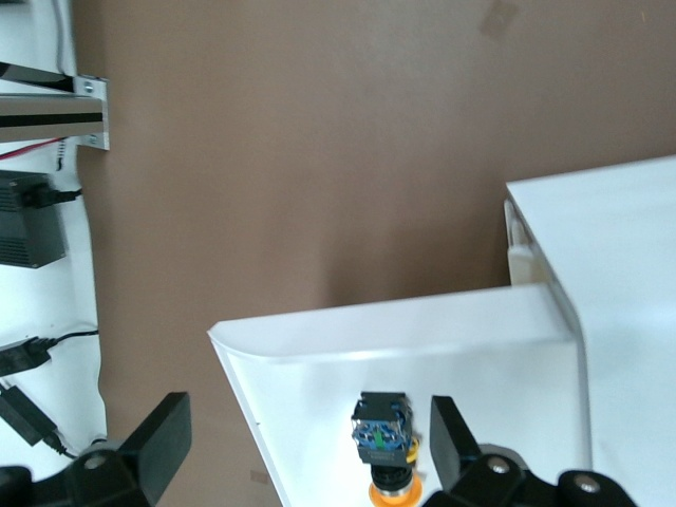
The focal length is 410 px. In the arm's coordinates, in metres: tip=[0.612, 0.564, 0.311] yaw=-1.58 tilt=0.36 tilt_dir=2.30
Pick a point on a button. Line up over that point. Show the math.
Button: pixel (382, 433)
Spot straight below the gripper: (403, 211)
Gap right in the picture: about 0.016 m, ignoring height (the point only appears left of the landing spot because of the viewpoint)
Gap up in the picture: about -0.095 m
Picture right, in the arm's axes = (cos(yaw), sin(yaw)) = (cos(-1.58), sin(-1.58)) = (-0.009, -1.000)
Picture up, in the arm's axes = (-sin(yaw), cos(yaw)) = (1.000, -0.009)
Move = gap right * picture right + gap up * picture up = 0.016 * (-0.009, -1.000) + (-0.095) * (1.000, -0.009) = (-0.095, -0.015) m
Goal = tip + move = (0.612, 0.564) + (-0.095, -0.015) = (0.517, 0.549) m
Length of the move = sqrt((-0.095)^2 + (-0.015)^2) = 0.096 m
Lined up before the move (within 0.02 m)? 0.096 >= 0.02, so no
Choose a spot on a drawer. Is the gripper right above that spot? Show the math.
Drawer: pixel (475, 343)
Spot straight below the gripper: (403, 211)
Gap right in the picture: about 0.065 m
Gap up in the picture: about 0.003 m
Picture right, in the arm's axes = (cos(yaw), sin(yaw)) = (cos(-1.58), sin(-1.58)) = (-0.009, -1.000)
Picture up, in the arm's axes = (-sin(yaw), cos(yaw)) = (1.000, -0.009)
Move = gap right * picture right + gap up * picture up = 0.065 * (-0.009, -1.000) + 0.003 * (1.000, -0.009) = (0.002, -0.065) m
Goal = tip + move = (0.612, 0.564) + (0.002, -0.065) = (0.614, 0.499) m
Length of the move = sqrt(0.002^2 + (-0.065)^2) = 0.065 m
Lined up (within 0.02 m)? 0.065 >= 0.02, so no
